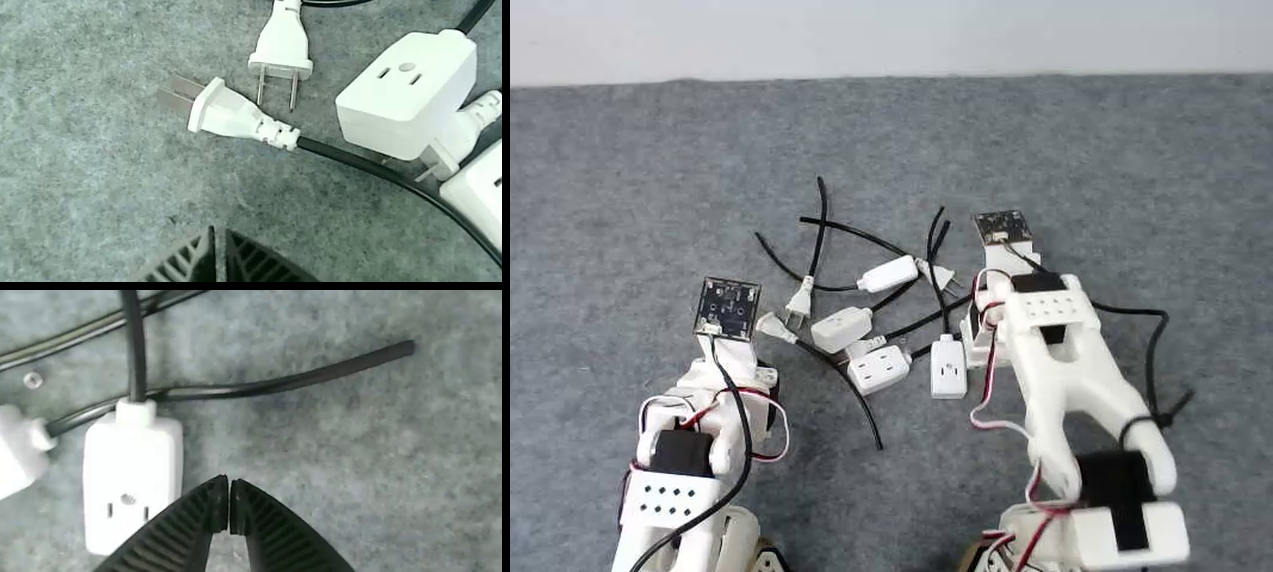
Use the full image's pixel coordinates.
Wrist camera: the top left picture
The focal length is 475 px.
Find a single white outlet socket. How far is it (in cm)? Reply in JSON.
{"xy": [407, 101], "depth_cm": 12.2}
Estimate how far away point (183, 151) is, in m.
0.148
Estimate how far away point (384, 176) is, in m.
0.139
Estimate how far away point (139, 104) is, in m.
0.149
